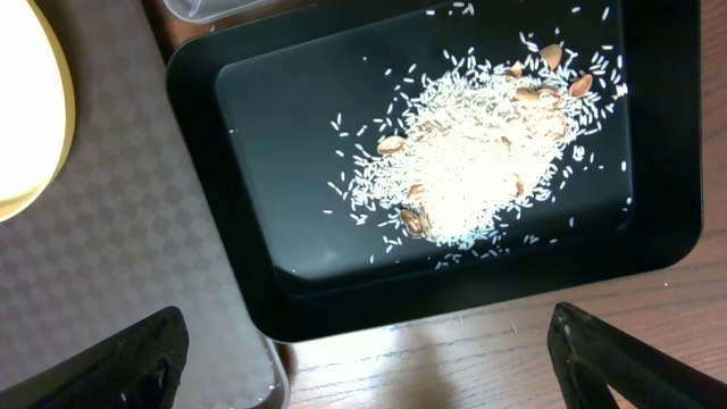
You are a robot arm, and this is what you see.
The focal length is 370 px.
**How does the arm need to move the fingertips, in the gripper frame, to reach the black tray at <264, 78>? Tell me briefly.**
Go 2.4in to the left, 1.8in up and 6.7in forward.

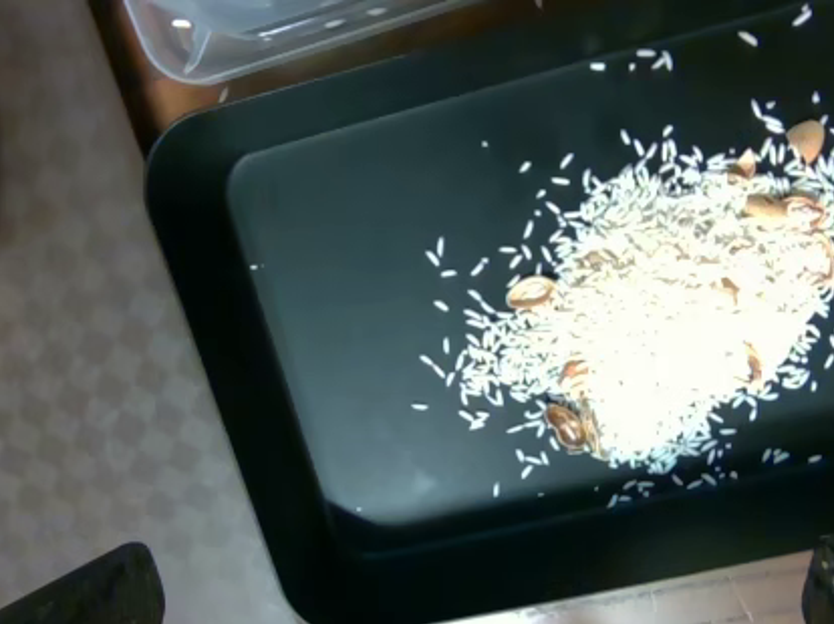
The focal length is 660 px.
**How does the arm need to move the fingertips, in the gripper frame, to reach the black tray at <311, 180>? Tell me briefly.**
Go 2.3in to the left, 1.2in up and 6.8in forward.

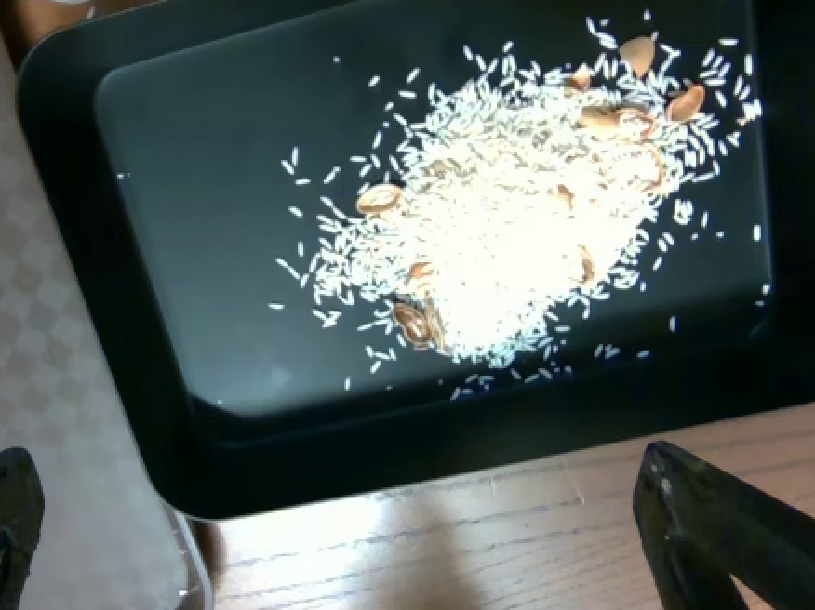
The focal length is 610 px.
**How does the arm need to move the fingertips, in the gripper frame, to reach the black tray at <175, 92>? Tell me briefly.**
Go 2.3in to the left, 1.6in up and 6.7in forward.

